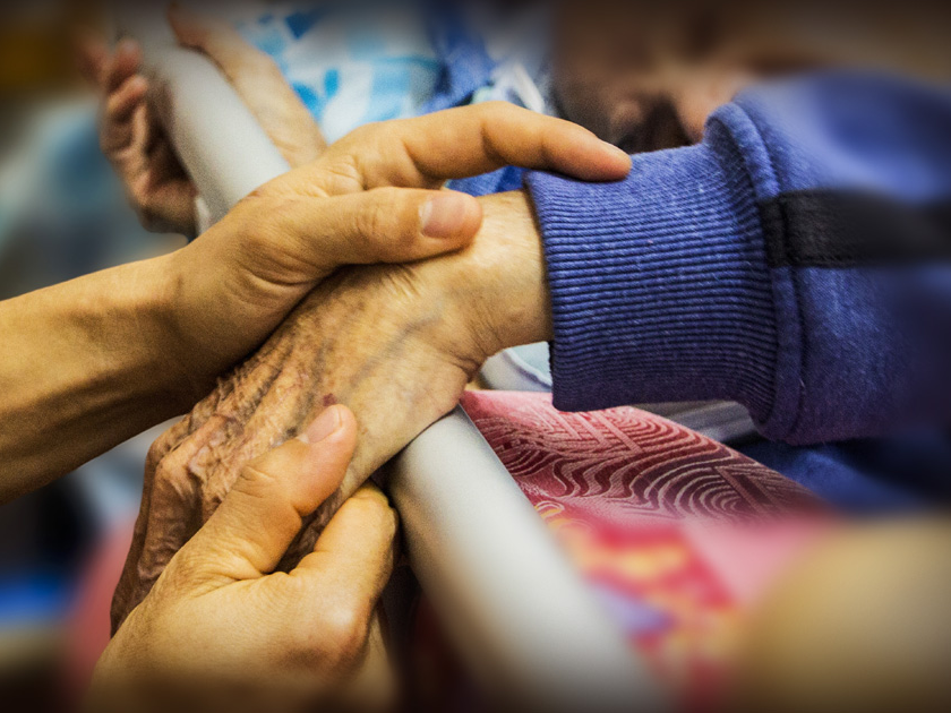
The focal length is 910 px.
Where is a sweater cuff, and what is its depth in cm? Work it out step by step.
Location: (659, 284)
Endpoints: (634, 156), (680, 398)
Size in the image = √((680 - 634)² + (398 - 156)²) = 246 px
Physical size ≈ 8.8 cm
Distance = focal length · physical size / size in the image = 910 · 8.8 / 246 = 32.6 cm
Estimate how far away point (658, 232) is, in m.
0.322
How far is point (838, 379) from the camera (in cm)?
29.9
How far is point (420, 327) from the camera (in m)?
0.345
